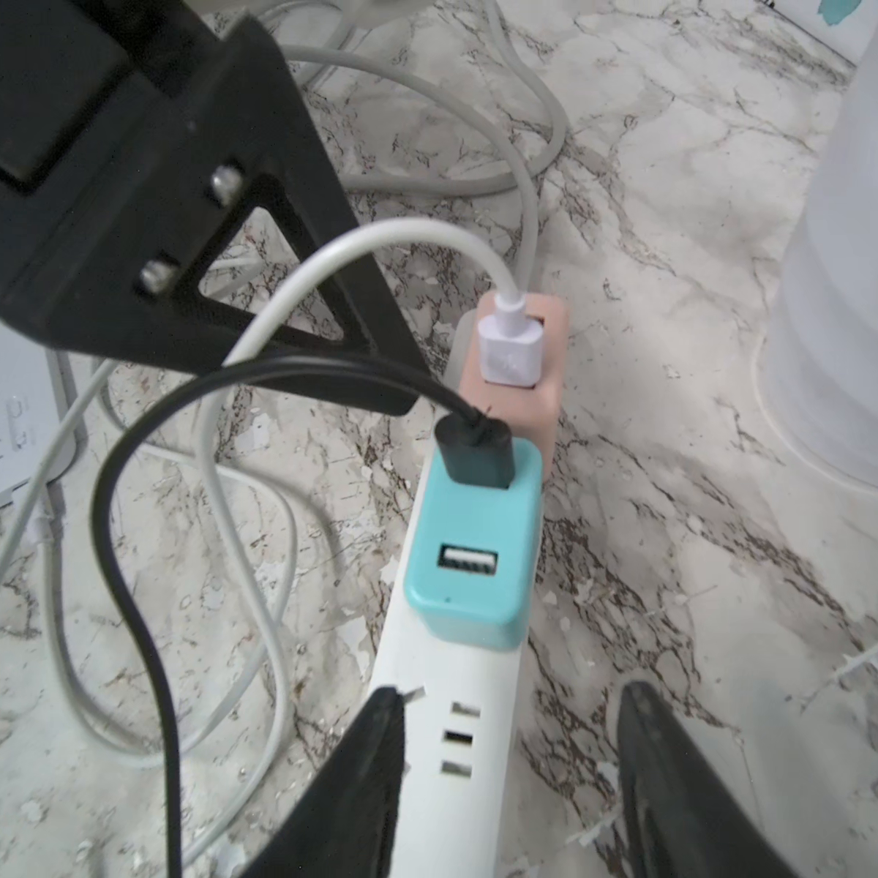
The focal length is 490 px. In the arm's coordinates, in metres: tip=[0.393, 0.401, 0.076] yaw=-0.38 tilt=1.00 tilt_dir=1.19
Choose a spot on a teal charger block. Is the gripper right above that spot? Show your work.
Teal charger block: at (468, 583)
Spot straight below the gripper: (500, 725)
Gap right in the picture: about -0.007 m
Gap up in the picture: about 0.022 m
Picture right, in the arm's axes = (cos(yaw), sin(yaw)) = (cos(-0.38), sin(-0.38)) = (0.929, -0.371)
Picture up, in the arm's axes = (-sin(yaw), cos(yaw)) = (0.371, 0.929)
Move = gap right * picture right + gap up * picture up = -0.007 * (0.929, -0.371) + 0.022 * (0.371, 0.929) = (0.002, 0.023) m
Target = tip + move = (0.393, 0.401) + (0.002, 0.023) = (0.395, 0.424) m
Length of the move = sqrt(0.002^2 + 0.023^2) = 0.023 m
Lined up (within 0.02 m)? 0.023 >= 0.02, so no
